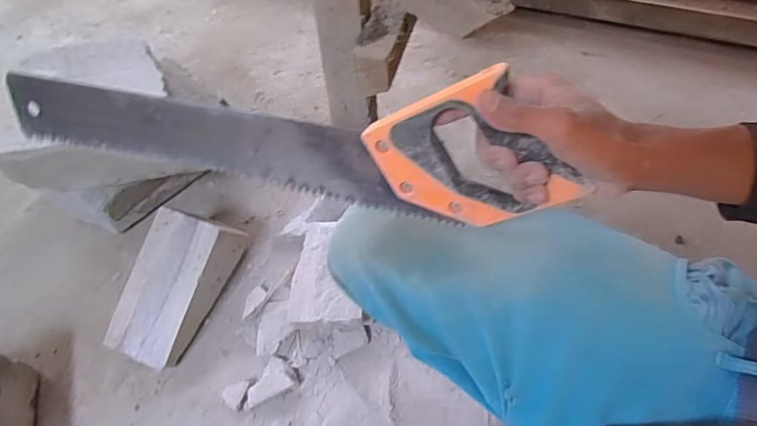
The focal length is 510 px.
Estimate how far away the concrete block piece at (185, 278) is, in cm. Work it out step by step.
Edge pixels: (208, 219), (136, 363)
Real size ~ 22.4 cm
Apparent size = sqrt((208 - 136)**2 + (363 - 219)**2) = 161 px
Distance from the camera = focal length * real size / apparent size = 510 * 22.4 / 161 = 71.0 cm
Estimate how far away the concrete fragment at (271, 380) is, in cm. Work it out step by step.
Edge pixels: (244, 406), (298, 378)
Real size ~ 8.1 cm
Apparent size = sqrt((298 - 244)**2 + (406 - 378)**2) = 61 px
Distance from the camera = focal length * real size / apparent size = 510 * 8.1 / 61 = 67.7 cm
